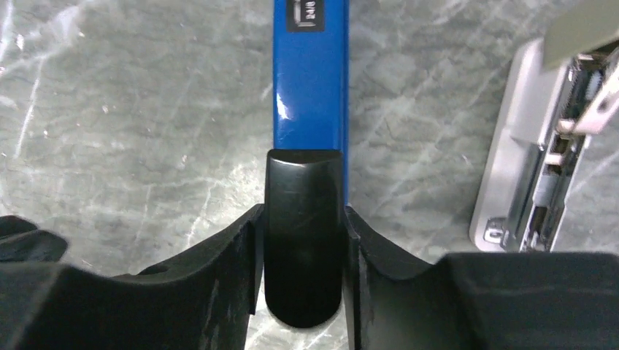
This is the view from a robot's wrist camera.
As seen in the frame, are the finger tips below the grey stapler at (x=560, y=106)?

yes

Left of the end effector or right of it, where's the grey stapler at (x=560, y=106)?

right

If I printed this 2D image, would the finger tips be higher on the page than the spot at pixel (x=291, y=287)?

yes

